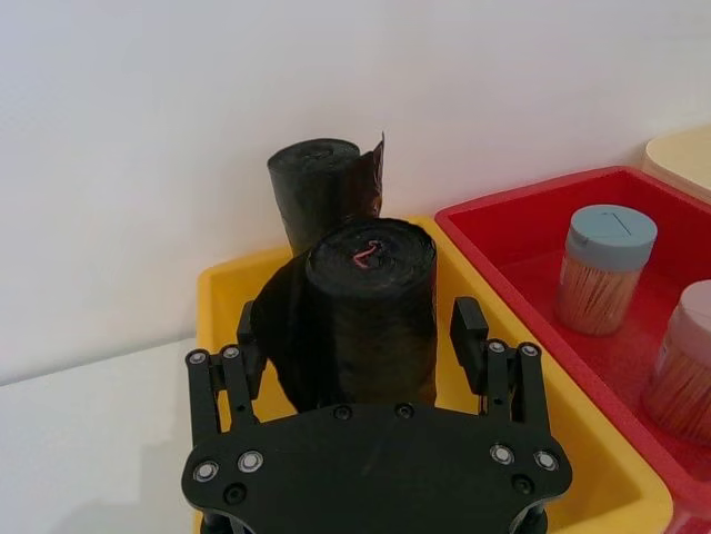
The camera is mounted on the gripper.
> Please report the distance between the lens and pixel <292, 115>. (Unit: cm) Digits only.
32.7
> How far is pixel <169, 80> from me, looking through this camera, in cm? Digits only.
28.6
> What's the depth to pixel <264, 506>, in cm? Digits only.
9.8
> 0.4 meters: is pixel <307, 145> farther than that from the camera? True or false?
False.
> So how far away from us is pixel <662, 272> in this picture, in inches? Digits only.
15.4
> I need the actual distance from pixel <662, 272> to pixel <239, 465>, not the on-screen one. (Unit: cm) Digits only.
41.9
